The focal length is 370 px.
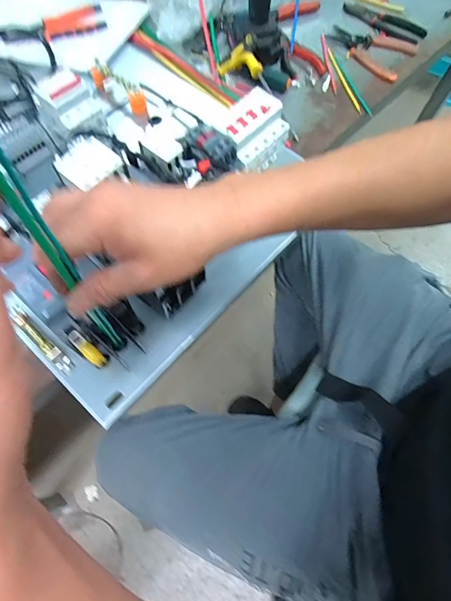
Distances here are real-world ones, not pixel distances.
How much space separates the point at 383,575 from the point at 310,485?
10.4cm

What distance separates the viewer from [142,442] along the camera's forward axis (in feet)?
1.696

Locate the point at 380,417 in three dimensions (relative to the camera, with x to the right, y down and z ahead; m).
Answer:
(0.180, 0.137, 0.429)

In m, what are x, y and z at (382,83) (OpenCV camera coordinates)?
(0.259, -0.357, 0.604)

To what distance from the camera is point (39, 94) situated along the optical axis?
1.557 feet

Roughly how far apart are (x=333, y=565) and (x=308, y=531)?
0.127 feet

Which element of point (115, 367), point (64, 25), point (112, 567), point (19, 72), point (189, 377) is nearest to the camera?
point (115, 367)

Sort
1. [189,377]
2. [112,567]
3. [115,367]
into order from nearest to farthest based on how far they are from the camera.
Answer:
[115,367]
[112,567]
[189,377]

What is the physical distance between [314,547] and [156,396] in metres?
0.662

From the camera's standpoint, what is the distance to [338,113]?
0.579 meters

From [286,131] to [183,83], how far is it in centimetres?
22.0

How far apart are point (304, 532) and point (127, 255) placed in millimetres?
370

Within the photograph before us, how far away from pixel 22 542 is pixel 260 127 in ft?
1.501

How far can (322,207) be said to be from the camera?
0.893 feet

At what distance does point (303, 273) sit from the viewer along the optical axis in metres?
0.683

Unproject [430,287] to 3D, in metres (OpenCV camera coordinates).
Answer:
(0.316, -0.021, 0.567)

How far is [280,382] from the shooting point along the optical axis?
0.787 m

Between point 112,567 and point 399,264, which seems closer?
point 399,264

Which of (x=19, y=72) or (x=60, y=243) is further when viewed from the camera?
(x=19, y=72)

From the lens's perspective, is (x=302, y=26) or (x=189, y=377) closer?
(x=302, y=26)

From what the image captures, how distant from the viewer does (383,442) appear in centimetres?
41.9

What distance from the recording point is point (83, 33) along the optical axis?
0.621m

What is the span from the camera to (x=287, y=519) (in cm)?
42.3
